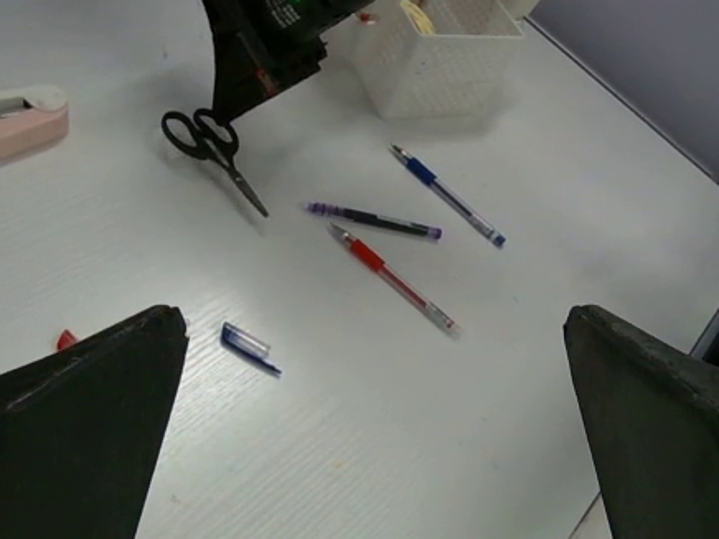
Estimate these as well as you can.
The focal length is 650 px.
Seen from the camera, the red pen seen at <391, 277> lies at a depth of 50 centimetres.
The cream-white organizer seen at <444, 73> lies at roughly 58 centimetres from the camera.
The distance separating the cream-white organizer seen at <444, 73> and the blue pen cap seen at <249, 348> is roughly 31 centimetres.
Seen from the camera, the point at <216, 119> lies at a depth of 51 centimetres.
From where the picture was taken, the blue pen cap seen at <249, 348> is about 43 centimetres away.
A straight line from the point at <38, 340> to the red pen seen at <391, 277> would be 24 centimetres long.
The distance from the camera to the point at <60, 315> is 41 centimetres.
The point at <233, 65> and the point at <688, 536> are 45 centimetres apart.
